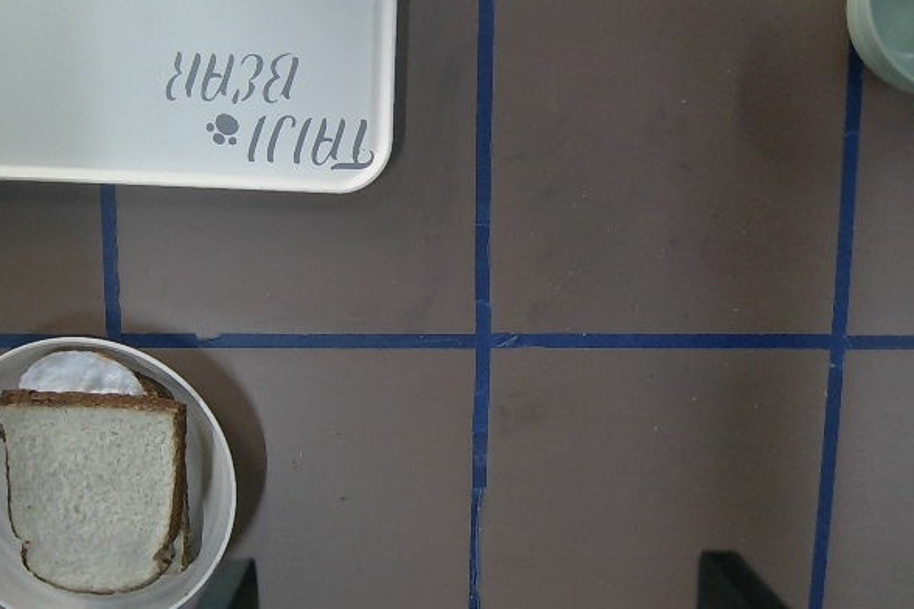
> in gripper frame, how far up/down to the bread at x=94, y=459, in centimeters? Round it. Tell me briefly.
The gripper should go 6 cm down.
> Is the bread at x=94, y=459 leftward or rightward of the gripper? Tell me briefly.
left
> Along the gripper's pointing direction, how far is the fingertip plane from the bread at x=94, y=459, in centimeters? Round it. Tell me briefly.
It's 29 cm.
